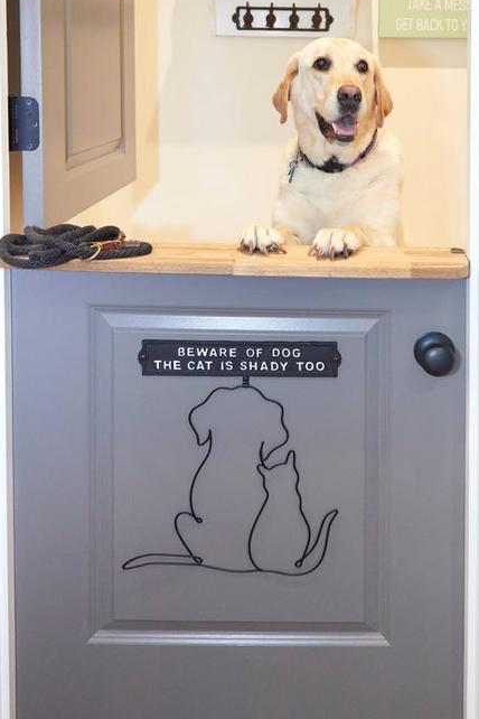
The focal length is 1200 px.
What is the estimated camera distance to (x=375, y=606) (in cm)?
202

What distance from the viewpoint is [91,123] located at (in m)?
2.30

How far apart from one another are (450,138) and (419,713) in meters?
1.98

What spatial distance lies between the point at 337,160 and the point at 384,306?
665mm

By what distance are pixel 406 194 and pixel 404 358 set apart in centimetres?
169

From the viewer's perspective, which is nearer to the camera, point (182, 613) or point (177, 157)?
point (182, 613)

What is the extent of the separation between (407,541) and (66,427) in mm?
597

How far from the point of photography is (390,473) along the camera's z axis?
1990 millimetres

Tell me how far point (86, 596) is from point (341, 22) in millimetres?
2014

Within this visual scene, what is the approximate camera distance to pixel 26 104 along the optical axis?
1.91 metres

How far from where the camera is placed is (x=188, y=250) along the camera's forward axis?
206 cm

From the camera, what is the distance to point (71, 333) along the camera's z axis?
1.97m

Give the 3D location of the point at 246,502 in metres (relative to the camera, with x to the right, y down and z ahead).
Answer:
(0.01, 0.24, 2.00)

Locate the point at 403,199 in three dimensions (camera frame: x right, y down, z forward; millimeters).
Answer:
(492, -478, 3580)

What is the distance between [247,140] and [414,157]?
50 cm

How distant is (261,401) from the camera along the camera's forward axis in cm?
199

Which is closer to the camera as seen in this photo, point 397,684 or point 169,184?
point 397,684

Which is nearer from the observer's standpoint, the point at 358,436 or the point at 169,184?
the point at 358,436

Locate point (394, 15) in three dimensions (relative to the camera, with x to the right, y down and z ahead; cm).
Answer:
(44, -98, 340)

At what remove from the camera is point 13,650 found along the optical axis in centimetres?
202

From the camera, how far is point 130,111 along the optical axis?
2.75 metres
